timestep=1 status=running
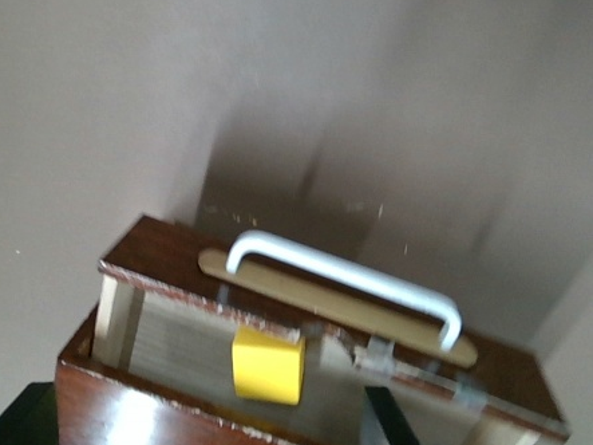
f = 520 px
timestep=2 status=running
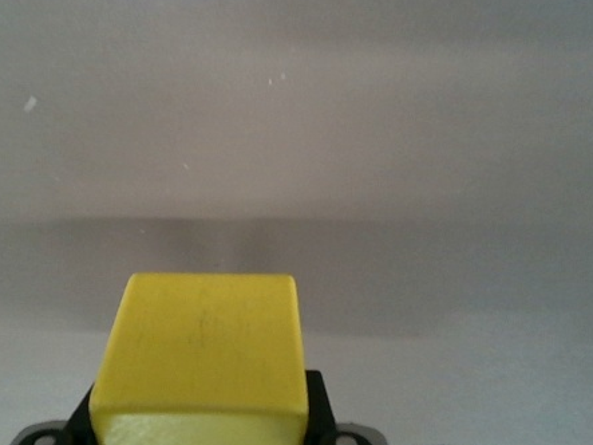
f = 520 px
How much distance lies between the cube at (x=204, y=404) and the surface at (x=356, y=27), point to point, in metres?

approximately 0.119 metres

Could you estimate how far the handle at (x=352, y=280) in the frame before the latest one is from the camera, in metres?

approximately 0.360 metres

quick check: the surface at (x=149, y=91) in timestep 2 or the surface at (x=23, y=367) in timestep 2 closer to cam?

the surface at (x=149, y=91) in timestep 2

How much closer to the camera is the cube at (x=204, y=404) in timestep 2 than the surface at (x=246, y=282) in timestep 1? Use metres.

0.249 metres

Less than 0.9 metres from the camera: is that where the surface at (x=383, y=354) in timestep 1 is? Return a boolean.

true

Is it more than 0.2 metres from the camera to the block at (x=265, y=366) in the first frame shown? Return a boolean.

true

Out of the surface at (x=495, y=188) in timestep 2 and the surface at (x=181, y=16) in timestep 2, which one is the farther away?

the surface at (x=495, y=188) in timestep 2

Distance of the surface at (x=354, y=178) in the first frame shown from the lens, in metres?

approximately 0.487 metres

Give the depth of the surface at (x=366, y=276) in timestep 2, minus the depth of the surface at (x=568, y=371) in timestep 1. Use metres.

-0.339 metres

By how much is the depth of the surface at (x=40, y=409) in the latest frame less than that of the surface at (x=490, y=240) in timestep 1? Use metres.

0.239 metres

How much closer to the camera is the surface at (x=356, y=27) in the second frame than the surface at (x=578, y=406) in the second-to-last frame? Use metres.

0.410 metres

